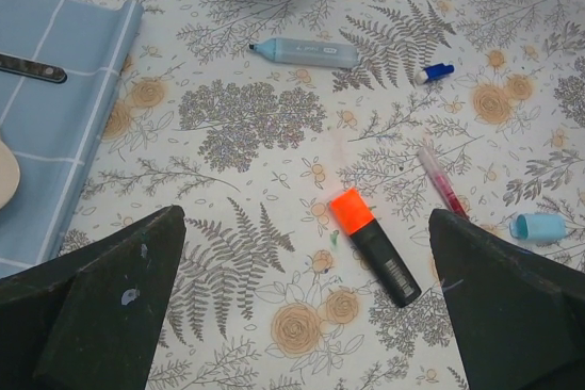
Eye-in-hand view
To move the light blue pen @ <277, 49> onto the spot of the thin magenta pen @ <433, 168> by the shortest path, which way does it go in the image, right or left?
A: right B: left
A
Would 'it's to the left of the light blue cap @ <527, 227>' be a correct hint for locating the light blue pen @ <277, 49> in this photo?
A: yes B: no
A
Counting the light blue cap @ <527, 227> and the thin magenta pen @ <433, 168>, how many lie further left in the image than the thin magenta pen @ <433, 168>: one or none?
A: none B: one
A
